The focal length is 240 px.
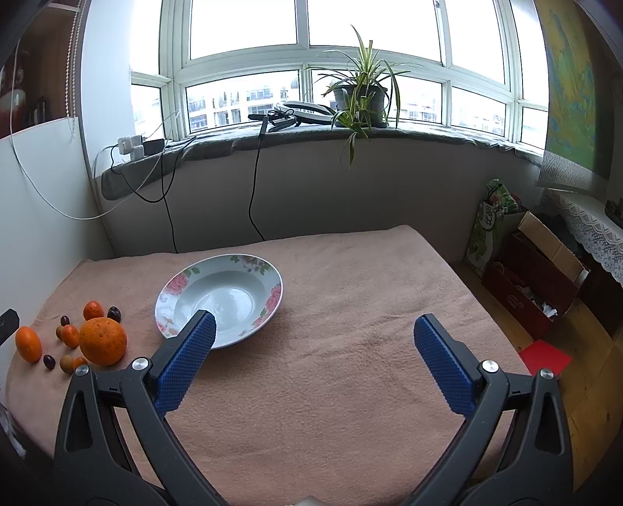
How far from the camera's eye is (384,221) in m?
0.624

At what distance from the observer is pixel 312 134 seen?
0.493m

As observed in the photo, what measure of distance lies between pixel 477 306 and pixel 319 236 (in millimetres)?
304

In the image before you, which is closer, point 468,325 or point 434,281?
point 468,325

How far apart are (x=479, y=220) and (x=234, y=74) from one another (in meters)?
1.284

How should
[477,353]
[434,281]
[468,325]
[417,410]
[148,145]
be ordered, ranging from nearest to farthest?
[417,410] < [477,353] < [468,325] < [434,281] < [148,145]

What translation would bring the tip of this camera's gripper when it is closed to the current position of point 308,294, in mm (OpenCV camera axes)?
(-7, 29, 193)

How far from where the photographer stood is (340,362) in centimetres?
22.4

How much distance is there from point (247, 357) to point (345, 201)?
0.440 m

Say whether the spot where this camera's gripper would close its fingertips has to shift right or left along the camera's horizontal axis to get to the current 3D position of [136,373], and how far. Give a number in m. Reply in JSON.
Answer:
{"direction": "left", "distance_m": 0.060}

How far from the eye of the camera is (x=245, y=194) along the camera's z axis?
20.76 inches

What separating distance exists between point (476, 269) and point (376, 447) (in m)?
0.752

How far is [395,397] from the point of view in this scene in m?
0.183

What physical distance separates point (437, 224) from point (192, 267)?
656 mm

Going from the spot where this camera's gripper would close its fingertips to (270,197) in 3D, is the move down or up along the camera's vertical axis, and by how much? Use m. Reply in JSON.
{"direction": "up", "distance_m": 0.149}

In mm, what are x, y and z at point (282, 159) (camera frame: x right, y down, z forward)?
(-69, -192, 507)

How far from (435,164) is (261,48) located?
1031mm

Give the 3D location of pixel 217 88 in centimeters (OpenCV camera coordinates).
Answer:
(-51.0, -84.4, 100.9)

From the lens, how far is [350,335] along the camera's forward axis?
0.835 feet

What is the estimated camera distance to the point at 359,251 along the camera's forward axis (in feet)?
1.325

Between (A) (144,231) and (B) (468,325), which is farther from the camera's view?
(A) (144,231)

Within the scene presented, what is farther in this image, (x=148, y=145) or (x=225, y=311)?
(x=148, y=145)

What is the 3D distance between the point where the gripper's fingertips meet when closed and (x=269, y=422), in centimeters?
13.4

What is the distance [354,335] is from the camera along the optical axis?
255 mm

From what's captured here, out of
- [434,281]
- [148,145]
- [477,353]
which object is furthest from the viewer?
[148,145]

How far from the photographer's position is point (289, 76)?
3.388 ft

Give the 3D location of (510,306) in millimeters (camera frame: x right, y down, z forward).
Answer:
(582, 179, 512)
